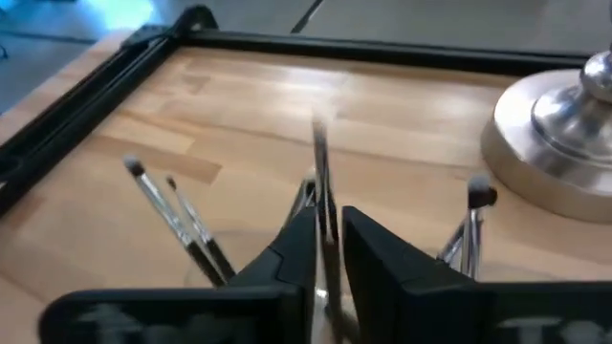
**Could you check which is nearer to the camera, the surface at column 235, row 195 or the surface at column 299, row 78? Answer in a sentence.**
In this photo, of the surface at column 235, row 195 and the surface at column 299, row 78, the one closer to the camera is the surface at column 235, row 195.

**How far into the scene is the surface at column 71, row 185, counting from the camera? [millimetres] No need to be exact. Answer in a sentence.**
The estimated depth of the surface at column 71, row 185 from the camera is 329 millimetres.

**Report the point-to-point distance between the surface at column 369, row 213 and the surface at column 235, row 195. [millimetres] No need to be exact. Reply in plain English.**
Straight-line distance, the surface at column 369, row 213 to the surface at column 235, row 195: 120 millimetres.

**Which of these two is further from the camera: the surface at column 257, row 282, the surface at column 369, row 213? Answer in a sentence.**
Between the surface at column 257, row 282 and the surface at column 369, row 213, the more distant from the lens is the surface at column 369, row 213.

